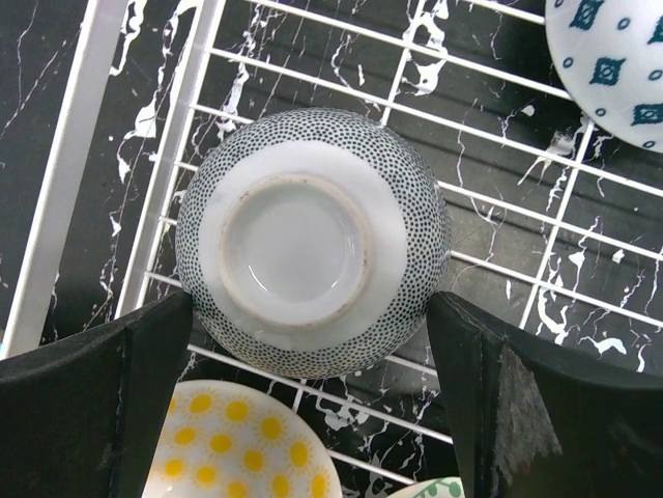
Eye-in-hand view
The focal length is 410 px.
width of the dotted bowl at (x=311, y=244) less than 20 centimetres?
Yep.

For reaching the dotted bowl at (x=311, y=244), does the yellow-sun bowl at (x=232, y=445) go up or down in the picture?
up

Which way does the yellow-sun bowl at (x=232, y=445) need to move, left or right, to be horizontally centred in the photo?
right

